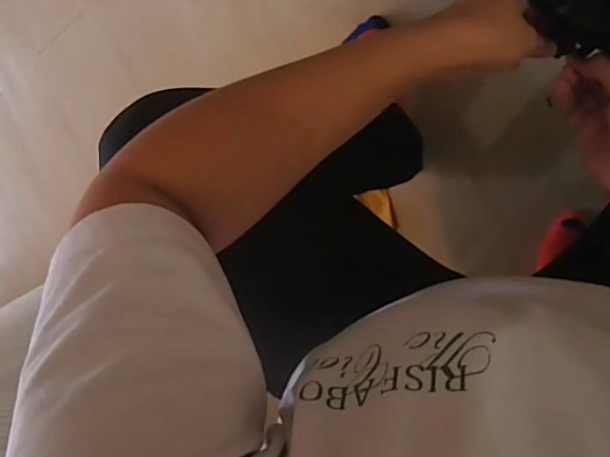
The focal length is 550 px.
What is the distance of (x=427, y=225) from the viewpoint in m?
0.783

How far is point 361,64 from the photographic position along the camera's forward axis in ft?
1.008

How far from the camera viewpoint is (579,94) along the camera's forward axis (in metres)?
0.391

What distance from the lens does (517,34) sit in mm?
327

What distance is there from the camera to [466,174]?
732 mm

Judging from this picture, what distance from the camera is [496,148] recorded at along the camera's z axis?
0.702 meters

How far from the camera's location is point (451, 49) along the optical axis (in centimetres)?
31.7

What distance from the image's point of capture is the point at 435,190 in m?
0.758
